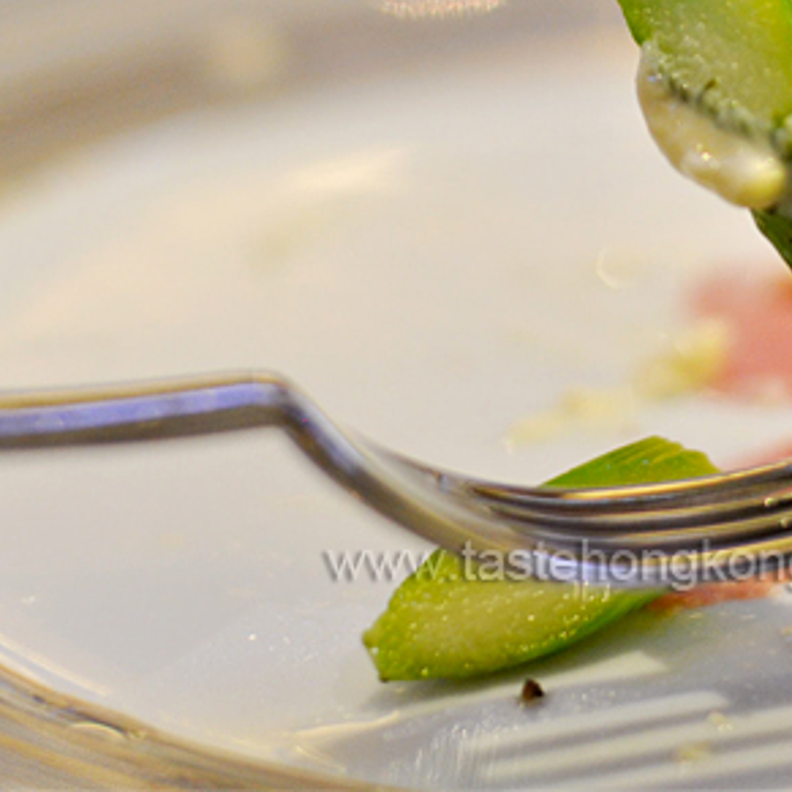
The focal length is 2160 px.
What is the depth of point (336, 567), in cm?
21.5
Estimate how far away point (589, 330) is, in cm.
26.5
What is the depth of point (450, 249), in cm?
28.6
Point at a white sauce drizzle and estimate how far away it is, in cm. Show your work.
Pixel: (706, 145)
Edge pixels: (638, 83), (774, 202)
Size in the image = sqrt((774 - 638)^2 + (202 - 83)^2) = 181 px
Actual size ≈ 1.6 cm
Depth = focal length * actual size / size in the image = 2160 * 1.6 / 181 = 19.1 cm
